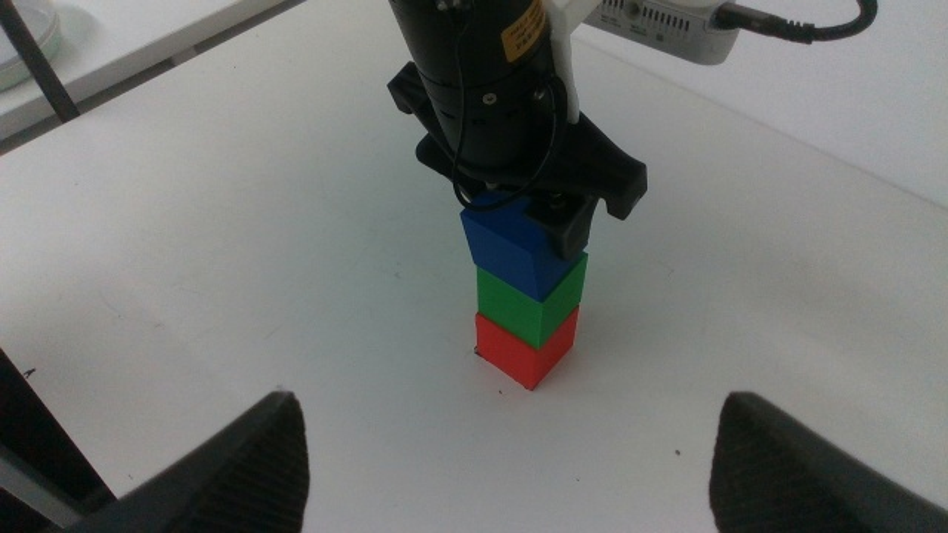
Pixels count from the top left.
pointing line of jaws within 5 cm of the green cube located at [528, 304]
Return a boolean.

False

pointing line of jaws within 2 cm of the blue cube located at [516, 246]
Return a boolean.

False

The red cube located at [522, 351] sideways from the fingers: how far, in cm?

Right: 2.3 cm.

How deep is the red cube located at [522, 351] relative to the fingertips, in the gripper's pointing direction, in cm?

29.1 cm.

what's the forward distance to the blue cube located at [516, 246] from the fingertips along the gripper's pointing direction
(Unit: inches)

9.2 in.

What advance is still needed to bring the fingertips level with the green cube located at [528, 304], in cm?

26.2 cm.

